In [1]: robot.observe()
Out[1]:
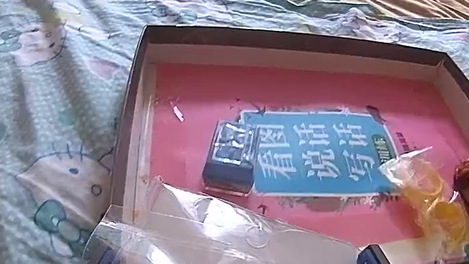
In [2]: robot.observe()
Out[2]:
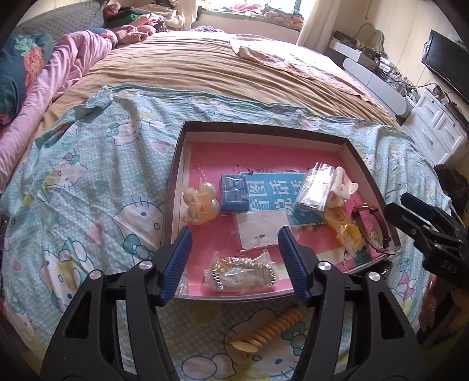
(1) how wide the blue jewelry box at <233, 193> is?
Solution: 2.8 cm
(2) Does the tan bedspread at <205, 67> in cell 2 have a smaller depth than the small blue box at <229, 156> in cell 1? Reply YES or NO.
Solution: NO
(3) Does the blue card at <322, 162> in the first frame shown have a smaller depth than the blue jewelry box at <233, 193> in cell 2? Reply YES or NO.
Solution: NO
